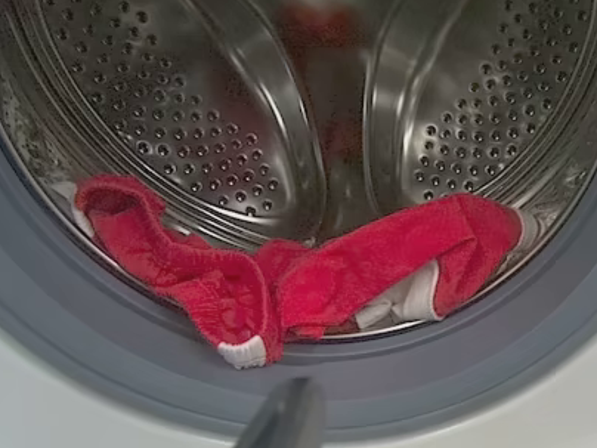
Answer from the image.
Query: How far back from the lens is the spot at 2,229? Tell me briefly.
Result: 33.0 centimeters, roughly.
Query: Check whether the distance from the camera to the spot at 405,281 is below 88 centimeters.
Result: Yep.
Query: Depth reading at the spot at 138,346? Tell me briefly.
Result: Maybe 35.3 centimeters.
